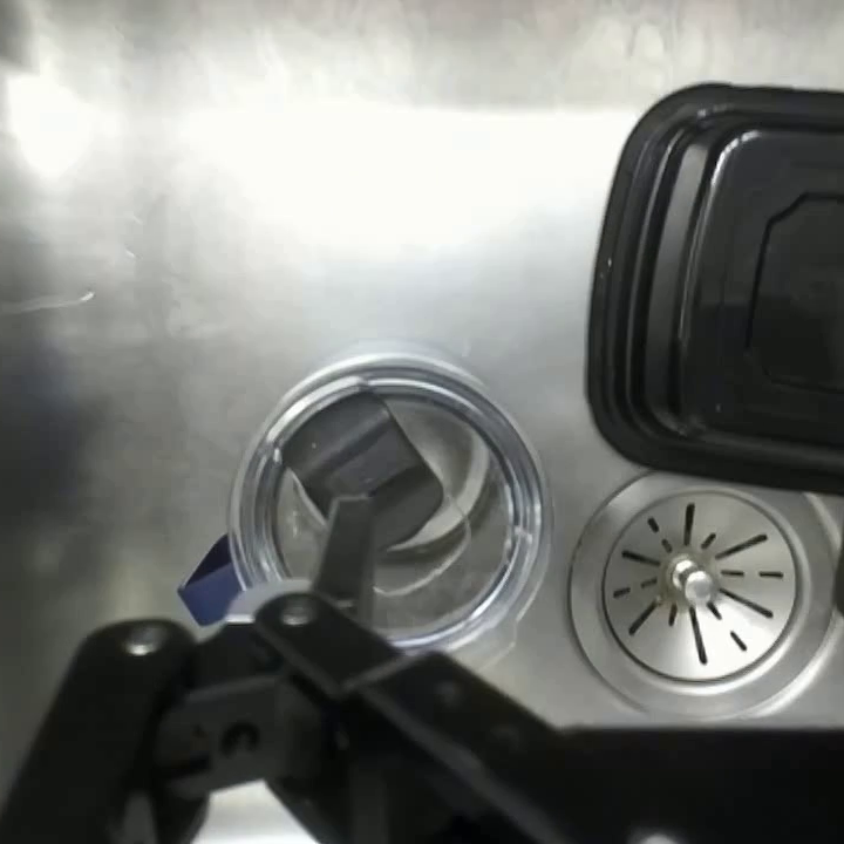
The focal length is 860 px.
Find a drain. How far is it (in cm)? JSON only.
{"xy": [705, 558], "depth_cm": 36.9}
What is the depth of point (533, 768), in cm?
8.0
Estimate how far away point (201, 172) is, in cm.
33.3
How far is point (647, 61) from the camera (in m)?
0.33
